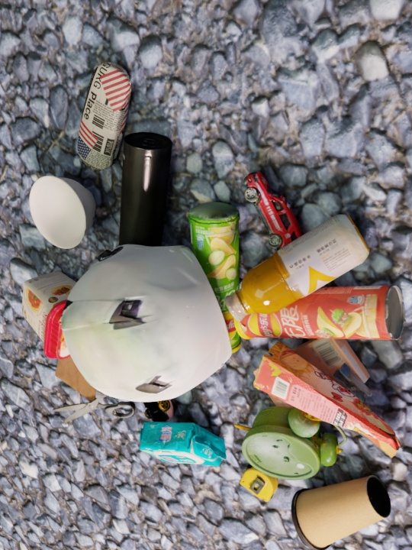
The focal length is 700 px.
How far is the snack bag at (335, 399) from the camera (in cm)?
92.4
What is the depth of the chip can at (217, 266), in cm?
99.7
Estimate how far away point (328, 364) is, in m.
0.985
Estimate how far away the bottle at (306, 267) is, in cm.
88.0
